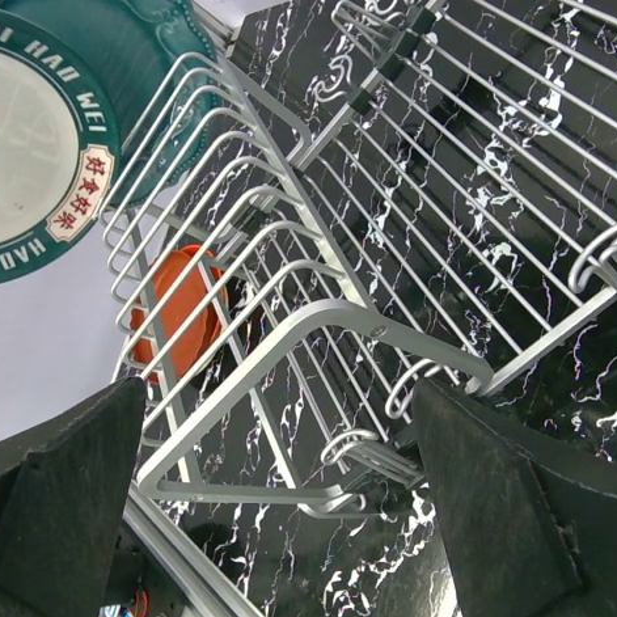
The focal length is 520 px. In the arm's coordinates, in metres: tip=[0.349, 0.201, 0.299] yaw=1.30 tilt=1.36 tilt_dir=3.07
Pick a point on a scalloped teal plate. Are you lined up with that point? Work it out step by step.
Scalloped teal plate: pixel (140, 54)
Spot straight below the gripper: (573, 469)
Error right in the picture ≈ -0.157 m
Error up in the picture ≈ 0.289 m
Picture right, in the arm's axes = (cos(yaw), sin(yaw)) = (cos(1.30), sin(1.30)) = (0.267, 0.964)
Picture up, in the arm's axes = (-sin(yaw), cos(yaw)) = (-0.964, 0.267)
Move = error right × picture right + error up × picture up = -0.157 × (0.267, 0.964) + 0.289 × (-0.964, 0.267) = (-0.321, -0.074) m
Goal = tip + move = (0.349, 0.201) + (-0.321, -0.074) = (0.028, 0.127) m
Length of the move = √((-0.321)² + (-0.074)²) = 0.329 m
Lined up (within 0.02 m)? 0.329 ≥ 0.02, so no
